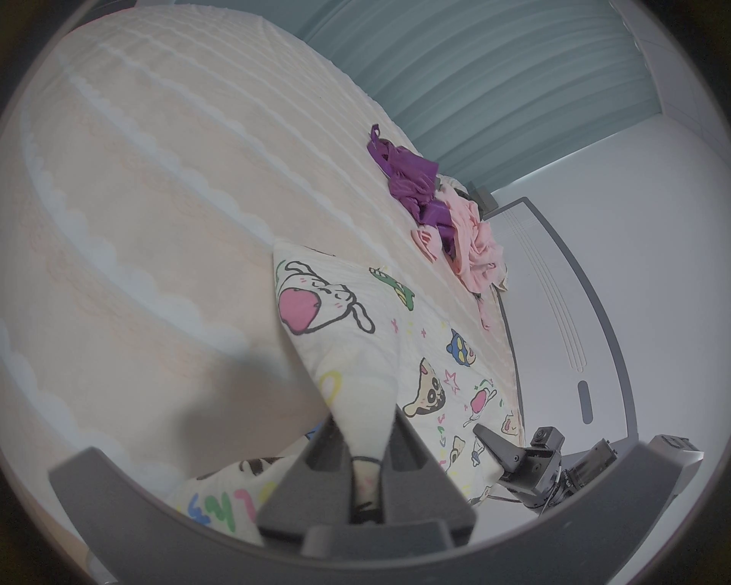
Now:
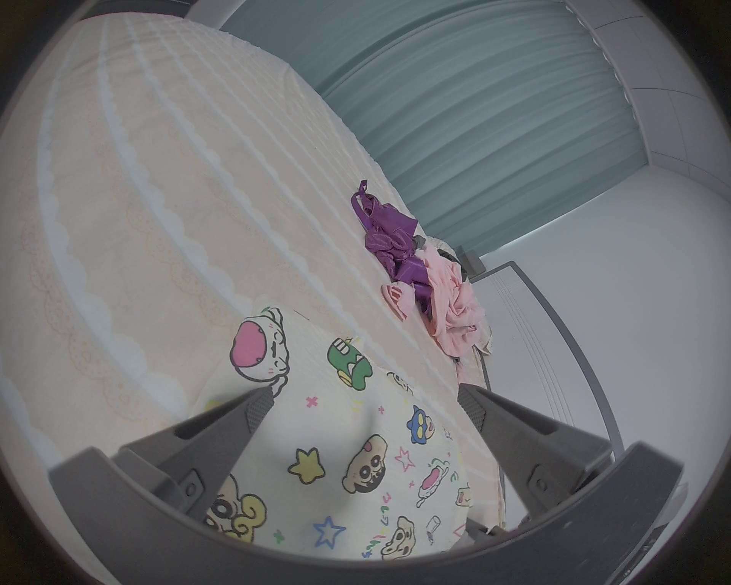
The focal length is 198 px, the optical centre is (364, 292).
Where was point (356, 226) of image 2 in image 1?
[378, 173]
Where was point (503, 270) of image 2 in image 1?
[516, 206]
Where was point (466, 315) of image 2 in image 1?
[487, 253]
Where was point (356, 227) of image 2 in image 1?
[379, 175]
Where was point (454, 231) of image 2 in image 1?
[462, 167]
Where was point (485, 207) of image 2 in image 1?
[494, 141]
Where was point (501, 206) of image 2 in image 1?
[511, 139]
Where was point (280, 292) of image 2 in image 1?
[338, 249]
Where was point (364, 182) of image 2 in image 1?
[376, 127]
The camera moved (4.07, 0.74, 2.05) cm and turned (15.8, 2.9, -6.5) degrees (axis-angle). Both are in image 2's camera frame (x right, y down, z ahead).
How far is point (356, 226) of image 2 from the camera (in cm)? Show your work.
In image 1: (378, 173)
Lens distortion: too large to triangulate
Depth by eye: about 35.1 cm
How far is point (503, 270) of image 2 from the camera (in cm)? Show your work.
In image 1: (516, 206)
Lens distortion: too large to triangulate
Depth by eye: about 118.6 cm
